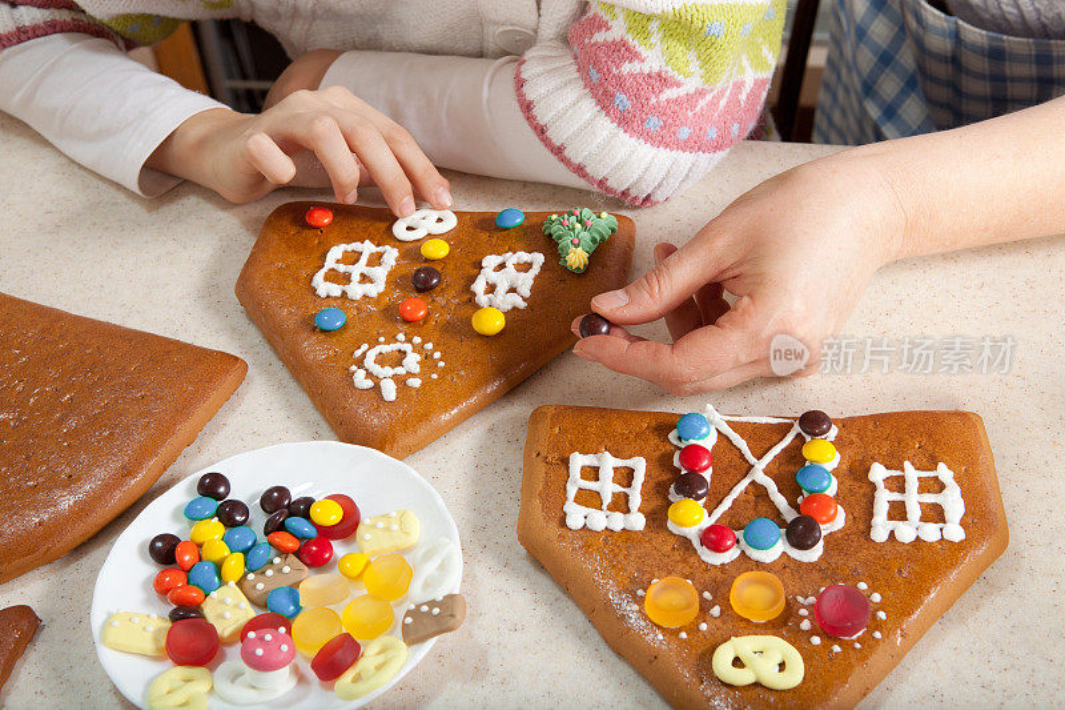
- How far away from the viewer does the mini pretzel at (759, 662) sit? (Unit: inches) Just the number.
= 19.3
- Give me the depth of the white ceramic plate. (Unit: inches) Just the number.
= 22.4
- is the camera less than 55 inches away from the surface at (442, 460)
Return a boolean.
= true
